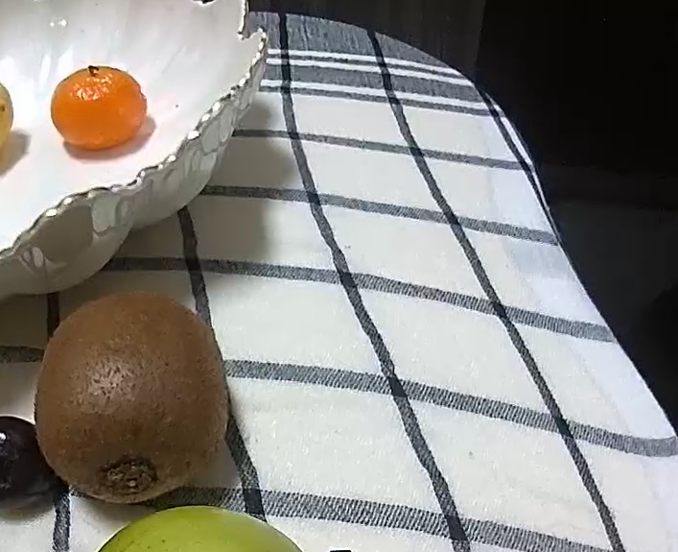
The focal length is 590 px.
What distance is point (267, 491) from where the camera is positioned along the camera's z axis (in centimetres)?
16.9

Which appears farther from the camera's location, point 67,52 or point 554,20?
point 554,20

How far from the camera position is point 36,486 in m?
0.150

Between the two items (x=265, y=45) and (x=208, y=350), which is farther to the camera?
(x=265, y=45)

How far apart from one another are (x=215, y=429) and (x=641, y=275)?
499 millimetres

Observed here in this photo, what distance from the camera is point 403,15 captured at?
0.822 metres

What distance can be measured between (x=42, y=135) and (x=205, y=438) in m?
0.224

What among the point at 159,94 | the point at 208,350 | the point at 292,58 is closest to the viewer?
the point at 208,350

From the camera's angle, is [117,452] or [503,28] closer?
[117,452]

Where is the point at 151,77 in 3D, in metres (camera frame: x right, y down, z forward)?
(-0.098, -0.116, 0.312)

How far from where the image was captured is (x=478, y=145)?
320 mm

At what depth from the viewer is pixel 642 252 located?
1.699 feet

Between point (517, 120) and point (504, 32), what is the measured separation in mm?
124

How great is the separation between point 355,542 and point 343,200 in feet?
0.518

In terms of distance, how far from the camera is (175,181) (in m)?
0.196

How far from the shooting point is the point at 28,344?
0.657ft

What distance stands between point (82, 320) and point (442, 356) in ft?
0.411

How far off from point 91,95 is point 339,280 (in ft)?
0.482

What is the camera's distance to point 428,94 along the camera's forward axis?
0.356 metres

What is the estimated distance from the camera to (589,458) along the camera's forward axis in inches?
7.48

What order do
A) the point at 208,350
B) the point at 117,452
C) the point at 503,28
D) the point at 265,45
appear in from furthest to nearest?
the point at 503,28
the point at 265,45
the point at 208,350
the point at 117,452

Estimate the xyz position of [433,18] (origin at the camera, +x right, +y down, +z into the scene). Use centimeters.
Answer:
(15.9, -39.0, 83.1)

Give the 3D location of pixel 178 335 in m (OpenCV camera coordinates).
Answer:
(-0.043, 0.016, 0.156)
